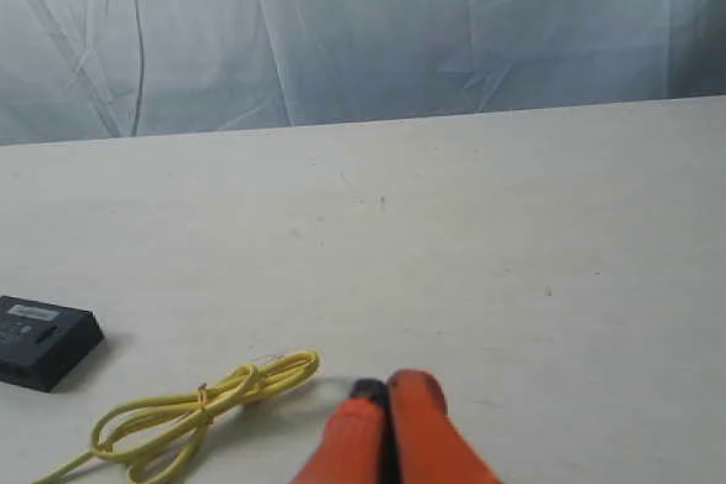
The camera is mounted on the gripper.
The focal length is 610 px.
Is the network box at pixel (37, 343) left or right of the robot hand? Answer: left
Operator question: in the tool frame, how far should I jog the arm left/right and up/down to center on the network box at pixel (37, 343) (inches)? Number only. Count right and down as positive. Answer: [-8.5, 4.4]
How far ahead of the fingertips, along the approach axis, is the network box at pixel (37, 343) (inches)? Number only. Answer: 9.7
